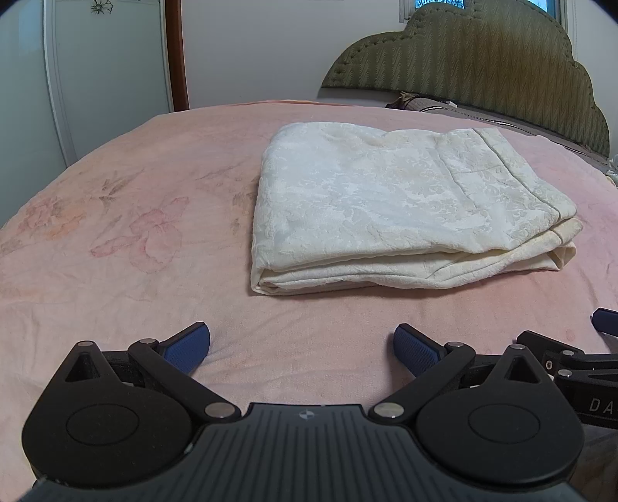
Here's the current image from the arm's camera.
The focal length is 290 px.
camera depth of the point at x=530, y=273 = 17.5cm
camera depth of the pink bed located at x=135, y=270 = 17.2cm
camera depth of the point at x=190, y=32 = 102.1cm
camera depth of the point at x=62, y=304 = 14.1cm
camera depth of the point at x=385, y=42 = 103.3cm
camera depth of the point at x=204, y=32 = 103.1cm
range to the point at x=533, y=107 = 107.5cm
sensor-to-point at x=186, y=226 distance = 20.9cm
